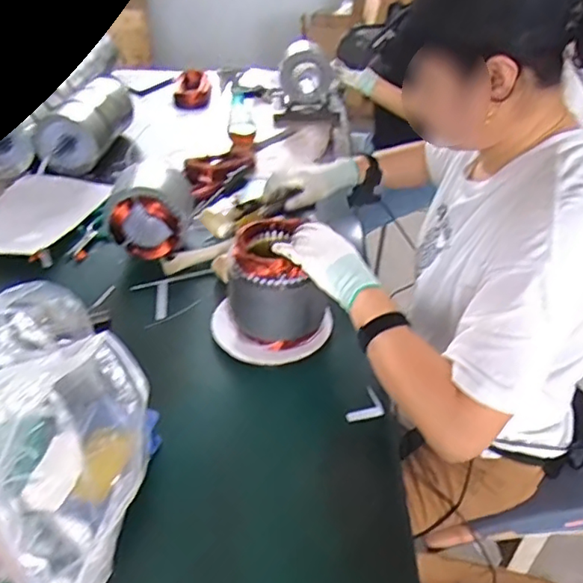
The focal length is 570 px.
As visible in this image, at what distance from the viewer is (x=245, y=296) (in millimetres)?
878

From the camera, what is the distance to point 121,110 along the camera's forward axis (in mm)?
1572

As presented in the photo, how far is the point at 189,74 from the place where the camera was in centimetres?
205.3

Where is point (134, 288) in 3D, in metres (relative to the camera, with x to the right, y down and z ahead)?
(-0.300, -0.005, 1.089)

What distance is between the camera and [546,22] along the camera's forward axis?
66.5 centimetres

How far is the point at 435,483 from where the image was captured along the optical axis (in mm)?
959

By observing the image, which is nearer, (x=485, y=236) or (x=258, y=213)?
(x=485, y=236)

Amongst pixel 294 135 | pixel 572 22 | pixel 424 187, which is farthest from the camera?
pixel 294 135

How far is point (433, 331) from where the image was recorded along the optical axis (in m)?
0.85

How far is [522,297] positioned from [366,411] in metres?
0.29

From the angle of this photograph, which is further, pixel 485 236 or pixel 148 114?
pixel 148 114

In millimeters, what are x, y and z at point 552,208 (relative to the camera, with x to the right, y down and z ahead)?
(305, -97, 665)

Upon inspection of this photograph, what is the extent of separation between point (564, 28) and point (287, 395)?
603 mm

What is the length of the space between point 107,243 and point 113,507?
71.9cm

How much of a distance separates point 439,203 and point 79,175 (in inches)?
36.67

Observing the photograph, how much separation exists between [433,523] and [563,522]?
26.3 centimetres

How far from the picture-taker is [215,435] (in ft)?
2.61

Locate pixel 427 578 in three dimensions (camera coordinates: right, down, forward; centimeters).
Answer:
(24.2, 50.9, 101.1)

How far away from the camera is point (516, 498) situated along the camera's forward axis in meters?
0.98

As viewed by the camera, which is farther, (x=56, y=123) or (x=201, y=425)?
(x=56, y=123)

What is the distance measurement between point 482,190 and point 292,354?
1.242 ft

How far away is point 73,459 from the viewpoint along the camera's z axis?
2.129 feet

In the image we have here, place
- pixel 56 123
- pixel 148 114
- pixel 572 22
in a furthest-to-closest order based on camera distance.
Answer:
1. pixel 148 114
2. pixel 56 123
3. pixel 572 22
